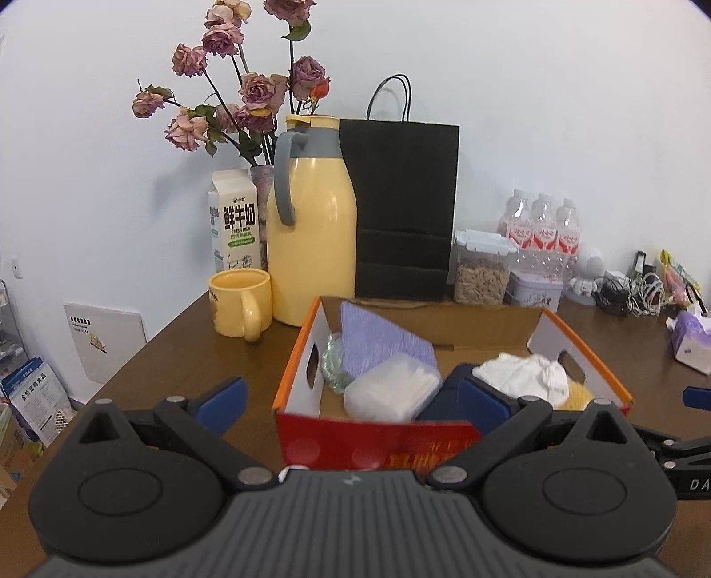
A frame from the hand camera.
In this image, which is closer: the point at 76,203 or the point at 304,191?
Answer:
point at 304,191
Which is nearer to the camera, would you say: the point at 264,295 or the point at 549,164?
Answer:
point at 264,295
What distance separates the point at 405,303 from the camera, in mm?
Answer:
438
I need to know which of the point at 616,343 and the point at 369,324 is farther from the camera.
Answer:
point at 616,343
